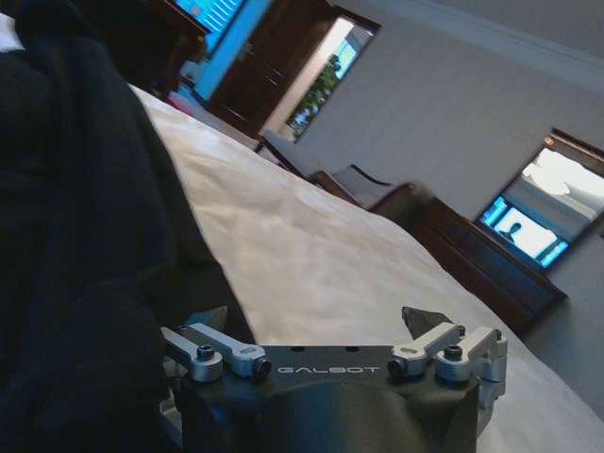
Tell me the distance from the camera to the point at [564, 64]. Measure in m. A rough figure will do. 3.1 meters
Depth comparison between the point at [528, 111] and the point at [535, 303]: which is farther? the point at [528, 111]
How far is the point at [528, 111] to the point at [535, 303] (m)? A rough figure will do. 1.7 meters
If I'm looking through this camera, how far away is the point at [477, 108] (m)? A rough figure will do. 3.4 meters
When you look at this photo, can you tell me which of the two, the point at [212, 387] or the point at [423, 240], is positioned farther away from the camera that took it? the point at [423, 240]
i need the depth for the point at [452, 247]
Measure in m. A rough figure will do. 2.8 meters
